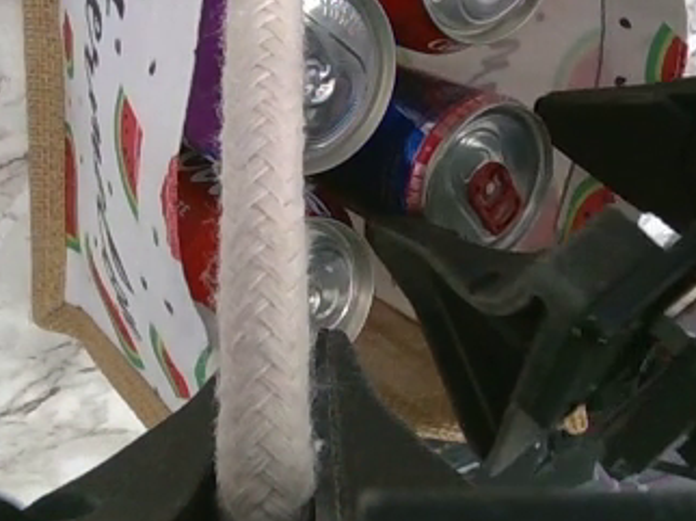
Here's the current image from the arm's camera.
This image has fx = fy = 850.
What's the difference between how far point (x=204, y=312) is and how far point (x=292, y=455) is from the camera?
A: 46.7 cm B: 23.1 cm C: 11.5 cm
C
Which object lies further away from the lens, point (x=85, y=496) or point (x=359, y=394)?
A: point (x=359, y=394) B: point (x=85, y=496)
A
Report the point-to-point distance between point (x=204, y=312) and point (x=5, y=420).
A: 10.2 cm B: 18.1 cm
B
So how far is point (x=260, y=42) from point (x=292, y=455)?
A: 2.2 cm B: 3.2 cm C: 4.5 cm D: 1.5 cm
C
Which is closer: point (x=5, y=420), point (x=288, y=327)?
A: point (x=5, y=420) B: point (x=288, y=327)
B
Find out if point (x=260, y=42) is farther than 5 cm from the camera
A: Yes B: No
A
